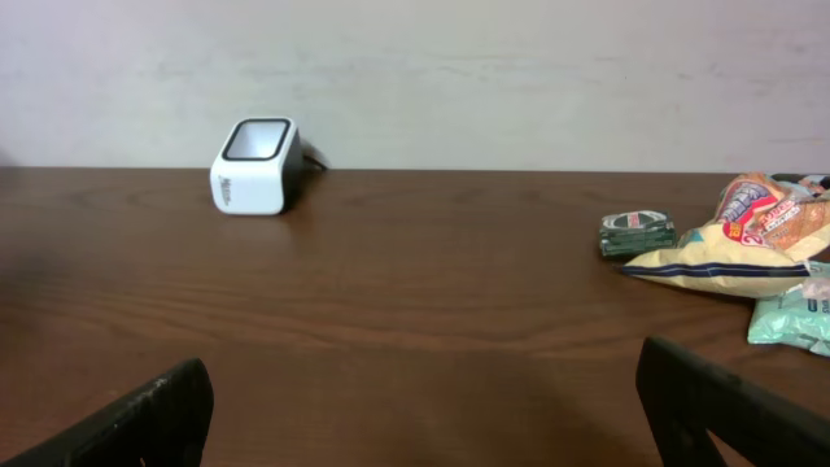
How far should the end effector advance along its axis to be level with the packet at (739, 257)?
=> That'd be 21.0 cm.
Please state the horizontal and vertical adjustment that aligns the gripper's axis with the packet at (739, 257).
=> It's 24.8 cm to the right and 7.8 cm down.
